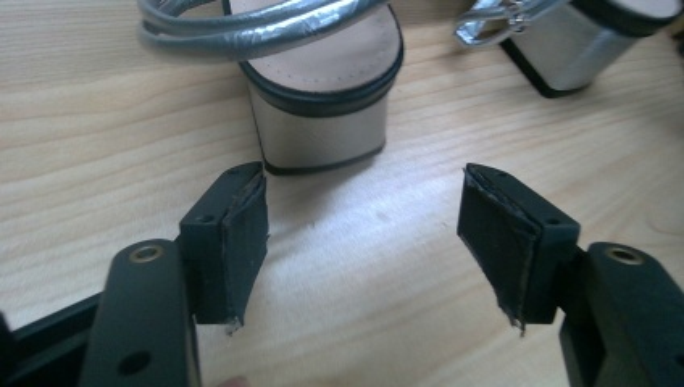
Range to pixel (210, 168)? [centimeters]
about 13.7 centimeters
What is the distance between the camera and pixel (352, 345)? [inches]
about 4.7 inches
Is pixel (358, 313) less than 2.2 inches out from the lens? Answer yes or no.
no
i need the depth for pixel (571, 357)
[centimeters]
about 6.6 centimeters
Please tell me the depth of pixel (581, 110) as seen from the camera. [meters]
about 0.199 meters
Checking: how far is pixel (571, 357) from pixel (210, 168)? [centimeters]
about 12.5 centimeters
